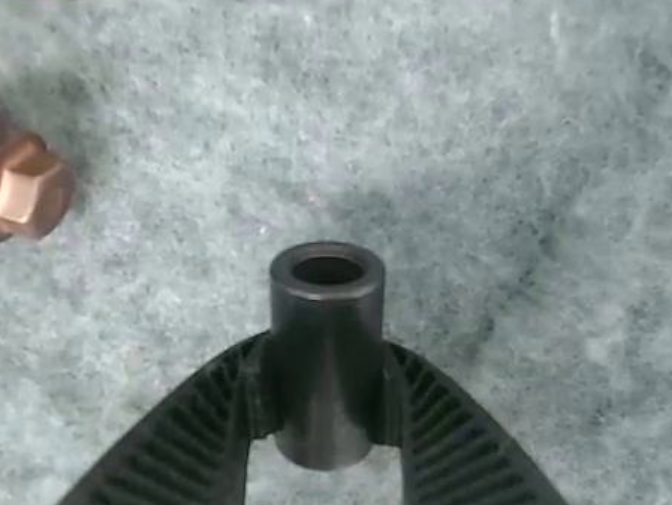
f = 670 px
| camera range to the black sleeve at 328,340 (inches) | 4 |
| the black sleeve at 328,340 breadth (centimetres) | 2 |
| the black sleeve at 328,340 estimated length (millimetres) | 40 |
